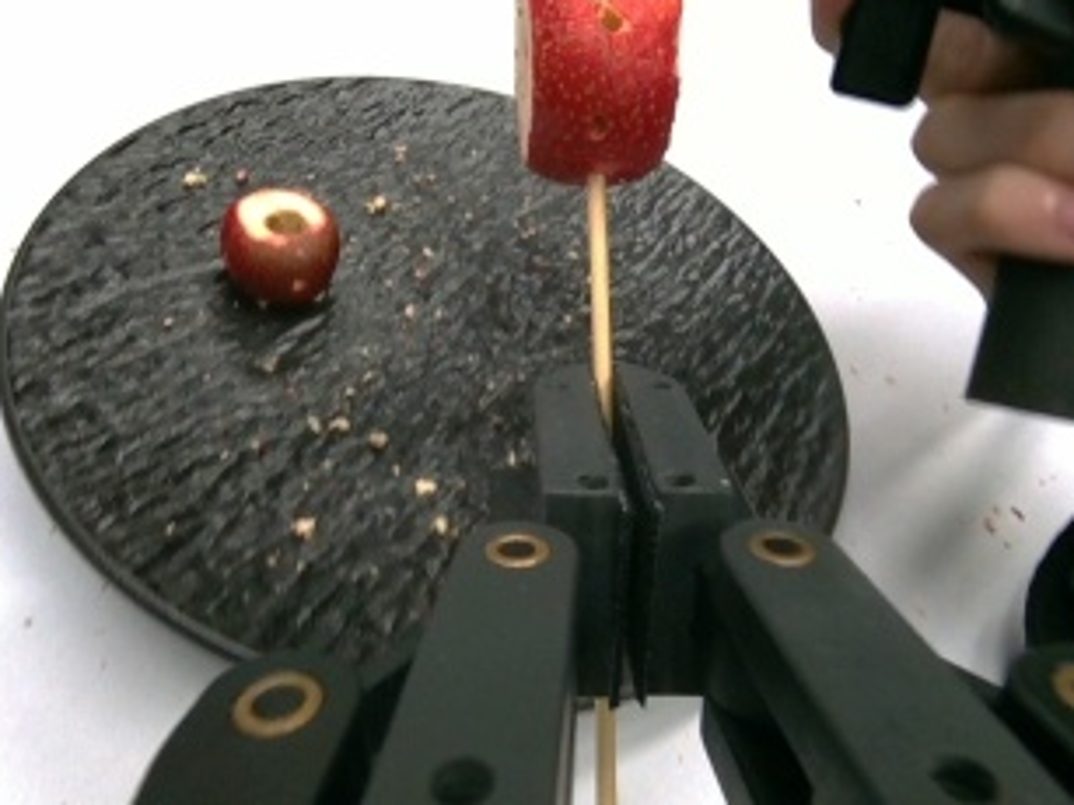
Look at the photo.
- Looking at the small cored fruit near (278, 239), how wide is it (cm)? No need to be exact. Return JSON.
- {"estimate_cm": 3}
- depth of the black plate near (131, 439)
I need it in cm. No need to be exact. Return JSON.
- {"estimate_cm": 15}
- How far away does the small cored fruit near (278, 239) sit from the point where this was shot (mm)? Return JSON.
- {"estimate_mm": 185}
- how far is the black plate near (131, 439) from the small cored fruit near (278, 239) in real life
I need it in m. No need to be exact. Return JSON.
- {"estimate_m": 0.06}
